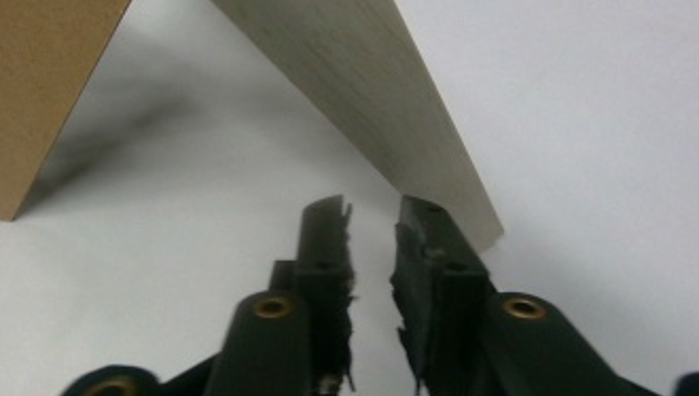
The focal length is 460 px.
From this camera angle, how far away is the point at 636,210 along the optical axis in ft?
0.597

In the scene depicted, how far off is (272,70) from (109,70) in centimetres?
9.6

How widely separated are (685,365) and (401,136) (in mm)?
120

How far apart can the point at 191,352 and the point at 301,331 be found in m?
0.114

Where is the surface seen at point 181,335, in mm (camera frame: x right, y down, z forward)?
(-62, 51, 165)

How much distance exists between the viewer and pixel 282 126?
0.727 ft

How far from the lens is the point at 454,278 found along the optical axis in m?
0.075

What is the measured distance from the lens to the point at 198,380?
6.4 centimetres

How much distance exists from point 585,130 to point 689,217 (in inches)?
2.07

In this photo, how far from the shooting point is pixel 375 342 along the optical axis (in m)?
0.160

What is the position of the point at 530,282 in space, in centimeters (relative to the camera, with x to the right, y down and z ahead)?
(6.5, 3.1, 16.9)

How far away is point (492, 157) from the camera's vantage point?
202 millimetres

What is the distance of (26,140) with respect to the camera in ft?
0.567

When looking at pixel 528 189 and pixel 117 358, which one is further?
pixel 528 189

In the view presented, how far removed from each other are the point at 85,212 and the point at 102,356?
0.070 m

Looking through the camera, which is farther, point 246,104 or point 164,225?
point 246,104

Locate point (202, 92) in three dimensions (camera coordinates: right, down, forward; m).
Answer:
(-0.077, -0.056, 0.240)

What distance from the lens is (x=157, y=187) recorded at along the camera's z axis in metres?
0.206

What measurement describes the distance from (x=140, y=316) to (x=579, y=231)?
0.558 feet

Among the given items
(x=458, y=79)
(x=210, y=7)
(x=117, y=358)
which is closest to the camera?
(x=117, y=358)

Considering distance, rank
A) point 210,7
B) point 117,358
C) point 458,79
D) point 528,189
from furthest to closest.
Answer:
point 210,7 → point 458,79 → point 528,189 → point 117,358

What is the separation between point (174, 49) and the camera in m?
0.263
